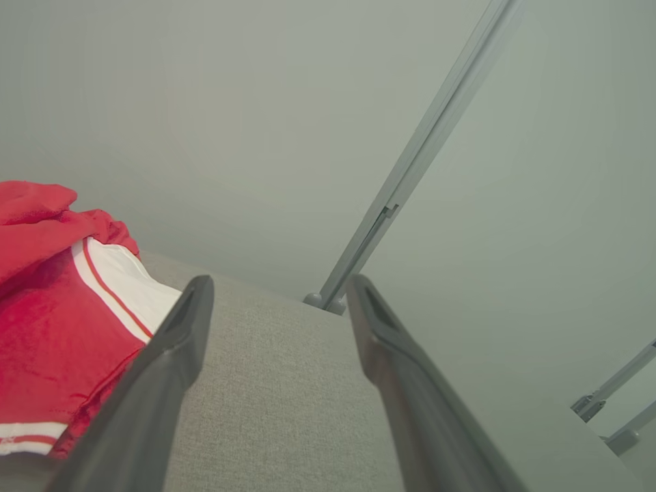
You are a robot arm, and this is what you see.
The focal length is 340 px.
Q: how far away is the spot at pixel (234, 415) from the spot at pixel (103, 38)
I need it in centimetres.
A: 57.1cm
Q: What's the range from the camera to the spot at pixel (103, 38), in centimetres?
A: 46.6cm
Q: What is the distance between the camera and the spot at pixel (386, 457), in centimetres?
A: 29.2cm
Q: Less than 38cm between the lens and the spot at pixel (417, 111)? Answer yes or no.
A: No
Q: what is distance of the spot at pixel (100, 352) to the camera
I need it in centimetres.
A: 18.0cm
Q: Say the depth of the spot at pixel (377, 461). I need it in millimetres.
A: 283mm
